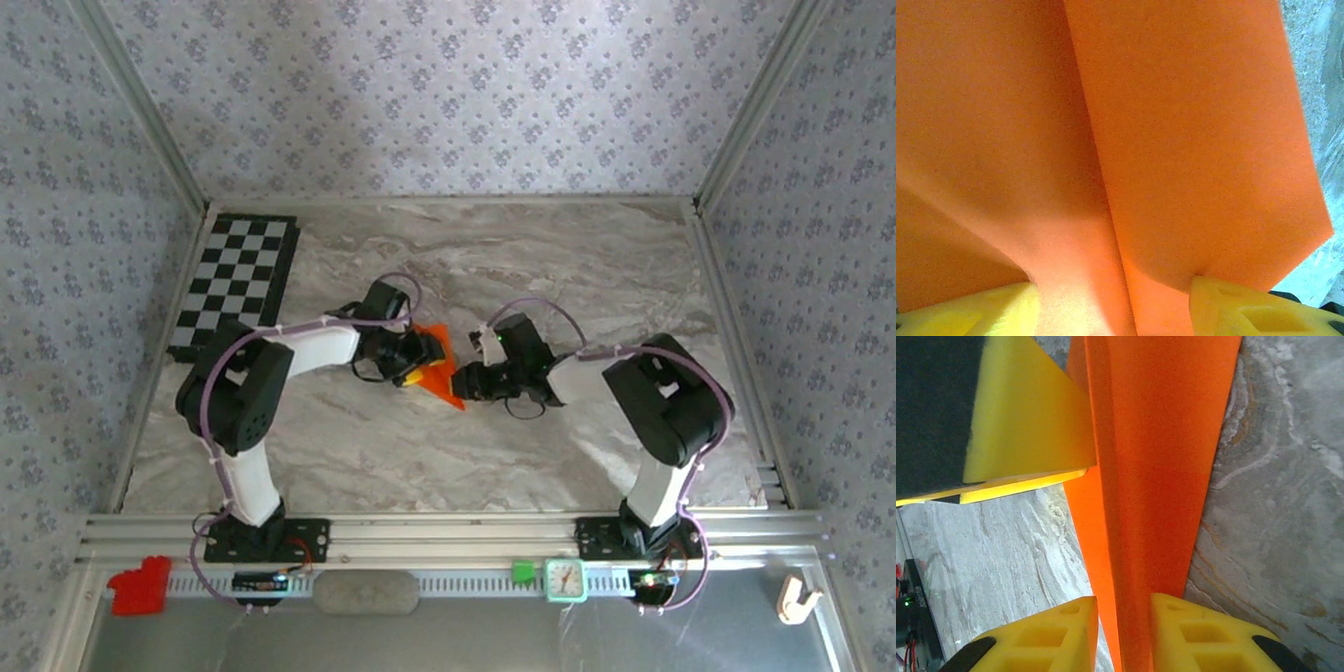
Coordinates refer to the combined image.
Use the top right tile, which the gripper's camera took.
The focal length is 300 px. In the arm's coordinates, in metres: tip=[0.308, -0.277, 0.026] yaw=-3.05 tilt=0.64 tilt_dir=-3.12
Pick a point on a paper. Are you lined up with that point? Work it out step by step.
Paper: at (1086, 136)
Spot straight below the gripper: (1091, 273)
Error right in the image ~ 0.001 m
Error up in the image ~ 0.048 m
Image right, in the arm's axes = (cos(yaw), sin(yaw)) = (cos(-3.05), sin(-3.05)) = (-0.996, -0.091)
Image up, in the arm's axes = (-sin(yaw), cos(yaw)) = (0.091, -0.996)
Move = error right * image right + error up * image up = 0.001 * (-0.996, -0.091) + 0.048 * (0.091, -0.996) = (0.003, -0.048) m
Goal = tip + move = (0.308, -0.277) + (0.003, -0.048) = (0.311, -0.325) m
Distance to move = sqrt(0.003**2 + (-0.048)**2) = 0.048 m
Lined up (within 0.02 m)? 0.048 >= 0.02, so no
